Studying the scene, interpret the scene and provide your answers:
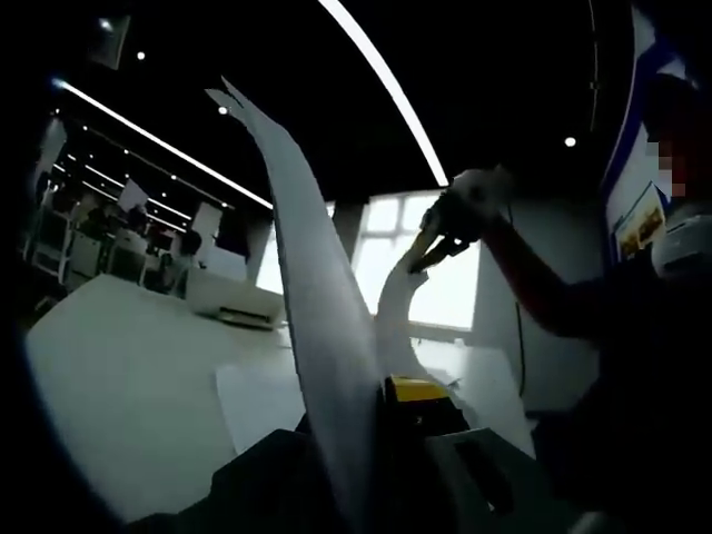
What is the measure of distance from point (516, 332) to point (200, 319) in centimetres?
258.2

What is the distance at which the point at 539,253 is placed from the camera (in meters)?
2.18

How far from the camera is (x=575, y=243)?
77.29 inches

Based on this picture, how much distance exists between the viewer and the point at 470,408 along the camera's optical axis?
312 millimetres

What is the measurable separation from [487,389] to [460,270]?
229.2cm

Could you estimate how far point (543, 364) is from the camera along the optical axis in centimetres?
182.1

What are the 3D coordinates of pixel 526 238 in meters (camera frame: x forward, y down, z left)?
(2.298, -0.326, -1.762)

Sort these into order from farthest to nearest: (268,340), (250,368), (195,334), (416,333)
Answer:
1. (416,333)
2. (268,340)
3. (195,334)
4. (250,368)

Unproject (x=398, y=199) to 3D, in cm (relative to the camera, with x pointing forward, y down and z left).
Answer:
(335.4, -98.8, -35.6)

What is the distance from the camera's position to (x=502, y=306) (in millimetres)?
2237

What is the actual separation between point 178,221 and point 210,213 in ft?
3.48

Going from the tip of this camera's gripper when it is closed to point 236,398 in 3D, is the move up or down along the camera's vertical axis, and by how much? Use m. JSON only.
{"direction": "down", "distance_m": 0.096}

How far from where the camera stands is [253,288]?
76.9 centimetres

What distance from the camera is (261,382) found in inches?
10.82

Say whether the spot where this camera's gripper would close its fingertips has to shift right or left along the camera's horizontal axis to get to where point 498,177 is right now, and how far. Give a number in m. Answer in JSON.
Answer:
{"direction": "right", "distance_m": 0.163}

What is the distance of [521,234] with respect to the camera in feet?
7.71

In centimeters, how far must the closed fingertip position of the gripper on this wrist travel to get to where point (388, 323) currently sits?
13.8

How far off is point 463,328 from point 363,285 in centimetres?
145.5

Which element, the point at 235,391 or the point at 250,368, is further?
the point at 250,368

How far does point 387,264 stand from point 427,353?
84.02 inches

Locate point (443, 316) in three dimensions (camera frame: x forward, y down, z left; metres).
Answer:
(2.545, 0.563, -0.778)

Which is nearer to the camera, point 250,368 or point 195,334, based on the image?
point 250,368

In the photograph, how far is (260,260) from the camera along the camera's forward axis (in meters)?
4.60

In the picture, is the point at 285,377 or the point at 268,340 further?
the point at 268,340

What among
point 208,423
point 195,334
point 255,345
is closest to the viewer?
point 208,423

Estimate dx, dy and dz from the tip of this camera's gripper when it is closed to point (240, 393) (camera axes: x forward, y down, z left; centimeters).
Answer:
(9.1, 10.0, 15.6)

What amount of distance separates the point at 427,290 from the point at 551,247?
5.231ft
